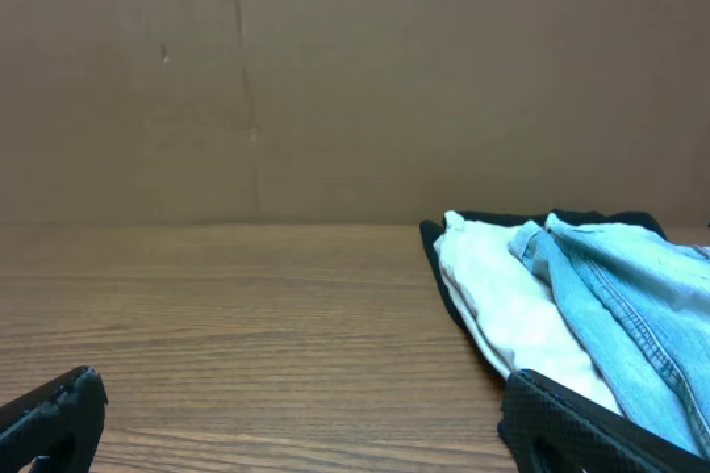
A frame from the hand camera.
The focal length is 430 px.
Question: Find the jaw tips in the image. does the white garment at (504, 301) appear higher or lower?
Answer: The white garment at (504, 301) is higher in the image.

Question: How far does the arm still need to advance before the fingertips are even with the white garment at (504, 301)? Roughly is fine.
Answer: About 24 cm.

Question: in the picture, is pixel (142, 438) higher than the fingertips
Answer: No.

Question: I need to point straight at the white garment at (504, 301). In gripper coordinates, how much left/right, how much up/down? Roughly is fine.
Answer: Shift 17 cm to the right and 13 cm down.

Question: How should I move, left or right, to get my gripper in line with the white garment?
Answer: Right, as far as I can tell.

